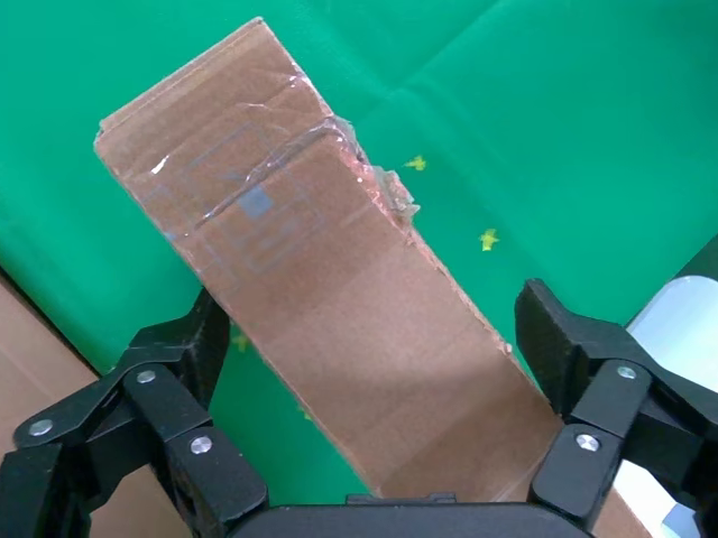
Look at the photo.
Is point (688,90) out past 61 cm from the camera?
[a] No [b] Yes
-> [a] No
What is the distance between the camera and point (535,226)?
[a] 14.4 cm [b] 38.8 cm [c] 63.8 cm [d] 23.6 cm
-> [b] 38.8 cm
does point (637,221) sit closer to the lens than point (46,93) does
[a] Yes [b] No
-> [b] No
How far away from the viewer does point (67,159) sit?
[a] 31.9 cm [b] 65.8 cm [c] 135.5 cm
-> [a] 31.9 cm
Distance of point (505,33) from the lens?
[a] 21.1 cm [b] 11.8 cm [c] 37.7 cm [d] 6.6 cm
-> [c] 37.7 cm
What's the straight distance from point (67,159) over to point (688,90)?
[a] 48.0 cm [b] 106.6 cm [c] 158.9 cm [d] 71.6 cm
-> [a] 48.0 cm
Say whether point (415,182) is located less than 50 cm from the camera that shot this.
[a] Yes [b] No
-> [a] Yes
